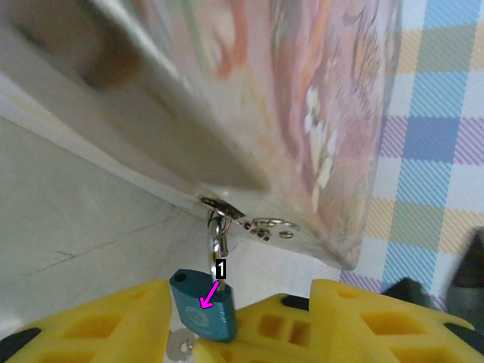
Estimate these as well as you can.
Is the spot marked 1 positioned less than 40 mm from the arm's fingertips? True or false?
true

